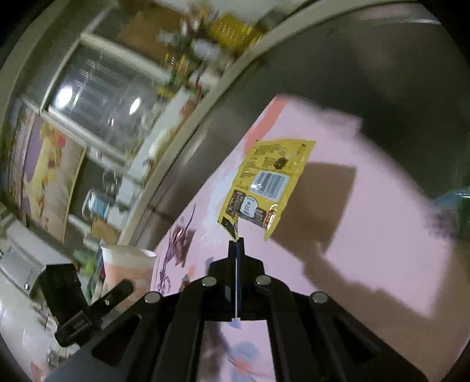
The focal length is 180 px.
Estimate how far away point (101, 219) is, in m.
1.10
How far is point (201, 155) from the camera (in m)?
0.66
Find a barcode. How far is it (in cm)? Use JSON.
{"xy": [268, 184], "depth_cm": 13.1}
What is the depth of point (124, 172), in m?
1.02
